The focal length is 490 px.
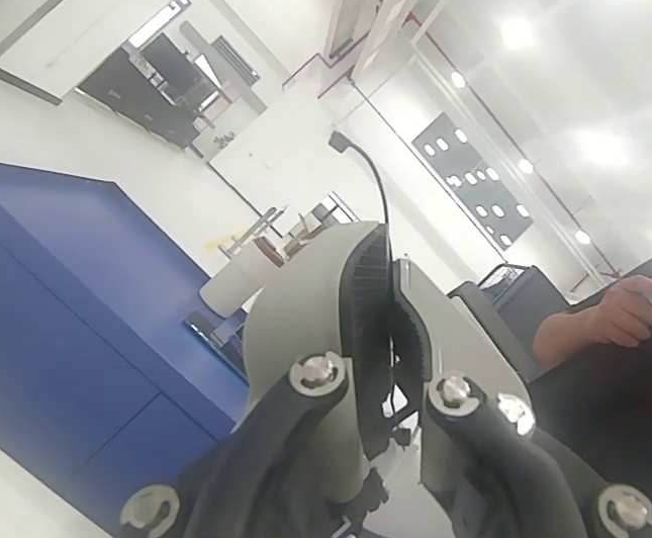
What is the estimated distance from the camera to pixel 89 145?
487.2 centimetres

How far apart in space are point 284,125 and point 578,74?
4055 millimetres

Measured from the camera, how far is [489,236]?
24.306 ft

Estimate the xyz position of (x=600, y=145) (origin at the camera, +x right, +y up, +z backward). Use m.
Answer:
(3.619, 1.647, -5.928)

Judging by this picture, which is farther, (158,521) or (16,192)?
(16,192)

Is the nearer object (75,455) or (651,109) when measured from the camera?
(75,455)

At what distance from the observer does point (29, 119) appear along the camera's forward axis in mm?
4006

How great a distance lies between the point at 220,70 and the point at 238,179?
1.476 meters

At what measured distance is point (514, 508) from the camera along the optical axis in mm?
70

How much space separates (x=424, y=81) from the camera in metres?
7.453

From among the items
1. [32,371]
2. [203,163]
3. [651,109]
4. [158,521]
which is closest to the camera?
[158,521]

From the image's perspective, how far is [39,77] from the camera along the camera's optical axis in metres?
4.442

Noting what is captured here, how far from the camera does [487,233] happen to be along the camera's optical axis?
740.2 centimetres

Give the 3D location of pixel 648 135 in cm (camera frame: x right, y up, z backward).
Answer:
(387.4, 162.8, -530.5)

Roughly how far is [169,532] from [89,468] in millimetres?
594

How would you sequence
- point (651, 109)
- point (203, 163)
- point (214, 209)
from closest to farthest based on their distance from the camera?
point (651, 109) → point (214, 209) → point (203, 163)

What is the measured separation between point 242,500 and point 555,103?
7122mm

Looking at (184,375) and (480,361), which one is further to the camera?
(184,375)

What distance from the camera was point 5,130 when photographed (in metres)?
3.420

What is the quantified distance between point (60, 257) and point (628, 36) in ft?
19.683

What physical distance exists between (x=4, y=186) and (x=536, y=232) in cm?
779.5

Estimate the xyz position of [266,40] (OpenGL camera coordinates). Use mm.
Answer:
(-823, 3159, -6811)

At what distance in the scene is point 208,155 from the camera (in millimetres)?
7061
